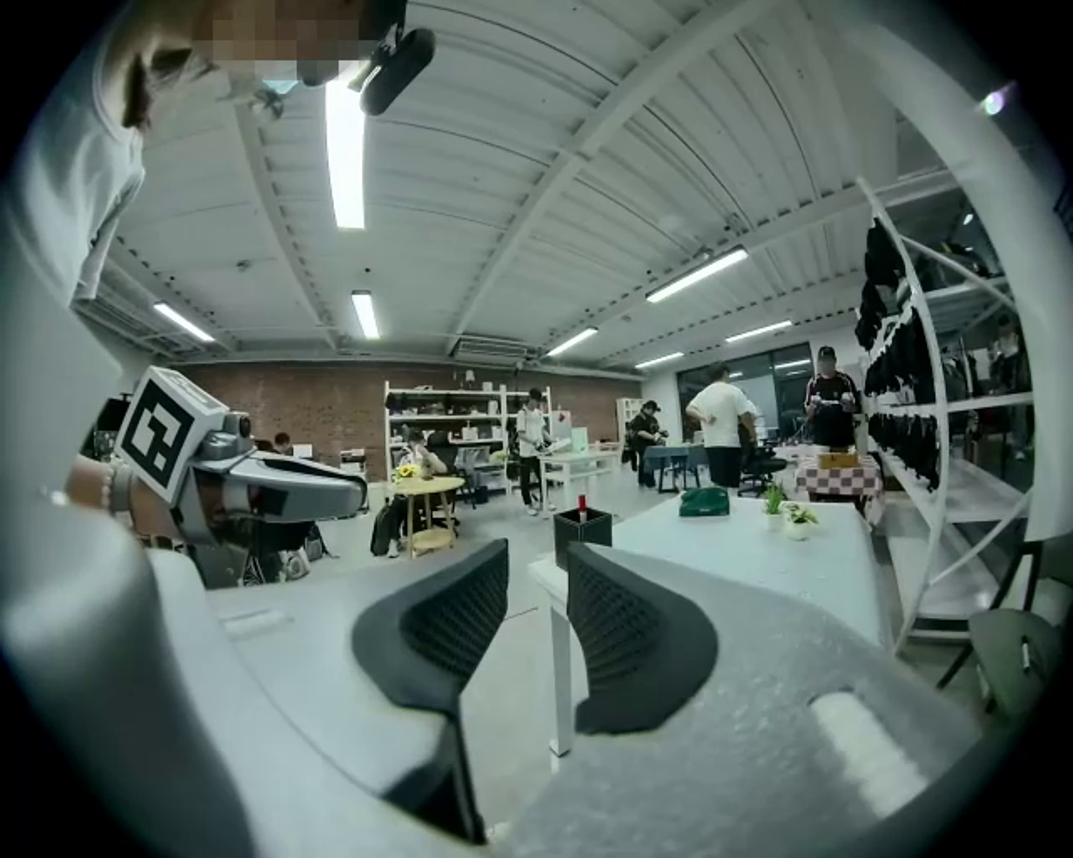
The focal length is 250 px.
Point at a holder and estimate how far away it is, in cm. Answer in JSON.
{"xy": [582, 535], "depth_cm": 44.4}
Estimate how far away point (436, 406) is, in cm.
399.8
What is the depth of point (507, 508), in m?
3.463
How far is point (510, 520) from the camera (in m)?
2.971
